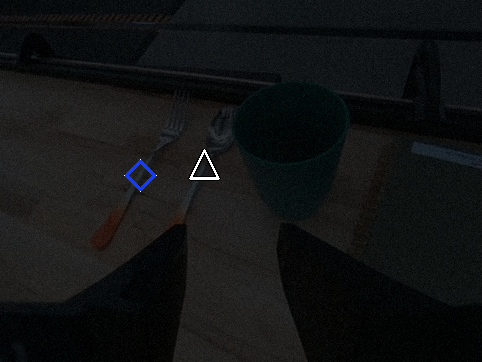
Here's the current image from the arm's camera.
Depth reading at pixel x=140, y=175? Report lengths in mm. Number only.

365

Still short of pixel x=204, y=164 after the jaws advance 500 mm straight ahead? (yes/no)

No.

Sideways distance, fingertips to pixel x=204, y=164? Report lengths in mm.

10 left

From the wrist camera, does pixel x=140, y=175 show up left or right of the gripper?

left

